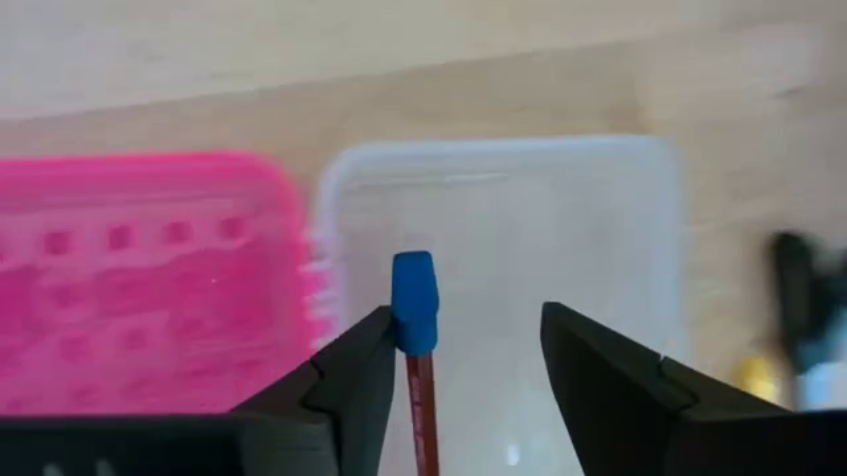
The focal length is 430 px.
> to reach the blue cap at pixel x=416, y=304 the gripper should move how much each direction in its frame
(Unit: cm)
Move the gripper 1.3 cm left, 0.8 cm up and 0.9 cm back.
